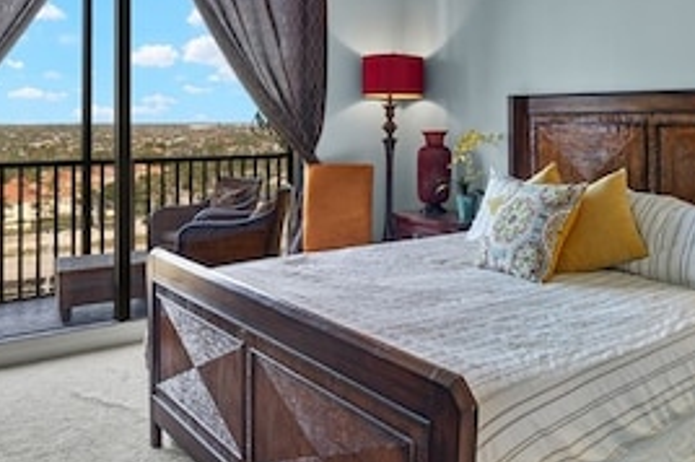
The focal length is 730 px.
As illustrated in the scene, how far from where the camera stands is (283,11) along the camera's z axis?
16.4 ft

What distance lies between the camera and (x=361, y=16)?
5.39 metres

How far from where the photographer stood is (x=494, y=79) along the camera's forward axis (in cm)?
476

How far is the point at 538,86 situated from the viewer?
439 cm

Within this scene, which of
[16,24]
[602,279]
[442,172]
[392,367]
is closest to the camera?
[392,367]

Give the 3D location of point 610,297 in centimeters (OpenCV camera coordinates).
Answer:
(101, 25, 269)

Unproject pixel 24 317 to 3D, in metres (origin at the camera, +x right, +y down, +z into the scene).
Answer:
(-2.04, 0.51, 5.41)

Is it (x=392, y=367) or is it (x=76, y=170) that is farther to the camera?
(x=76, y=170)

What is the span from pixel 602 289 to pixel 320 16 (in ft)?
10.3

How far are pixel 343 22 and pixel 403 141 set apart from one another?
1022 mm

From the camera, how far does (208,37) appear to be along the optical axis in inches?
200

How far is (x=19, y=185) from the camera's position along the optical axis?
547 cm

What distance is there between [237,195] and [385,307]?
2.47 m

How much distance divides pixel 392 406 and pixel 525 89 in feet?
10.3

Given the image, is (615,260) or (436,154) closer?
(615,260)

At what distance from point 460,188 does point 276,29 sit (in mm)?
1665

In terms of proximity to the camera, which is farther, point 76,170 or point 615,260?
point 76,170

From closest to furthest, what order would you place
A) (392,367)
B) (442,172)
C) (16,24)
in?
(392,367), (16,24), (442,172)

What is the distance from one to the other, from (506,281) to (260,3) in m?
2.85

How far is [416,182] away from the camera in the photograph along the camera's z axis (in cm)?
554

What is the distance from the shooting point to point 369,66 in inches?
204

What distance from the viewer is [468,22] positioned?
194 inches

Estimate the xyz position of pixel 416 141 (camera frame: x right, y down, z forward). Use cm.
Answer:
(55, -71, 562)
